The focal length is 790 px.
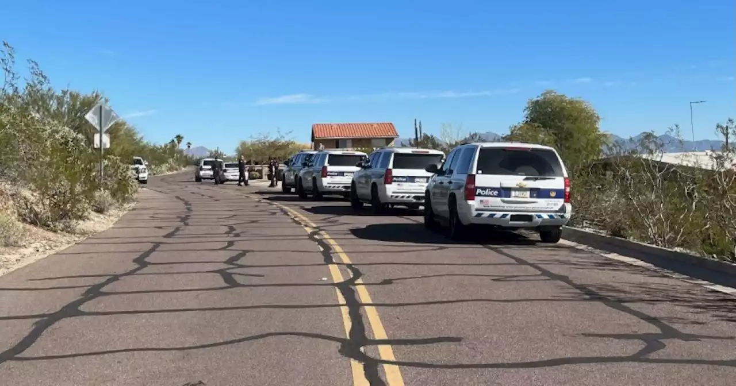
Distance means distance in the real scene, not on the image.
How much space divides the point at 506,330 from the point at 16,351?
4.33 m

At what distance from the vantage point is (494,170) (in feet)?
46.7

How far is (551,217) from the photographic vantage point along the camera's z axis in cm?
1413

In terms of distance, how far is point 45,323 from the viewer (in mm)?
7777

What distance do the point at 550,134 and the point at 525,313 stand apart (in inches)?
1482

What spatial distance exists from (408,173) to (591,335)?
44.9 ft

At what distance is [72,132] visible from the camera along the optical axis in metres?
24.0

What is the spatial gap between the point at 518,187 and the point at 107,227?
9657mm

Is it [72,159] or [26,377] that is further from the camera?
[72,159]

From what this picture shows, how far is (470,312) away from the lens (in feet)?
27.0

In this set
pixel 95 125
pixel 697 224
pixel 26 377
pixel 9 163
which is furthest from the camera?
pixel 95 125

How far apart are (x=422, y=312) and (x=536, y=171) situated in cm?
679

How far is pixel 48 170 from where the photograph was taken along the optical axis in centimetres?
1577

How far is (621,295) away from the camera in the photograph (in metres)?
9.23

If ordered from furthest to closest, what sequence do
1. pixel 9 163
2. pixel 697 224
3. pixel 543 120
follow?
pixel 543 120 → pixel 9 163 → pixel 697 224

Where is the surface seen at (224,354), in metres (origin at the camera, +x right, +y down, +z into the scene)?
(-1.19, 1.34, 6.54)

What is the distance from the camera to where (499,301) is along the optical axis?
8.84m

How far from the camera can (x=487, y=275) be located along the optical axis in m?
10.8

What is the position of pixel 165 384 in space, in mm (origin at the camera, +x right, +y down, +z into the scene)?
(-1460, 1385, 5703)

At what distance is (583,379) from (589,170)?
1213 cm

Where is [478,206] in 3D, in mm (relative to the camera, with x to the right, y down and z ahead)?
(1975, 241, 14094)

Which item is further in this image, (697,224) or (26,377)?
(697,224)

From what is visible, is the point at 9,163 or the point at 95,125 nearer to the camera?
the point at 9,163
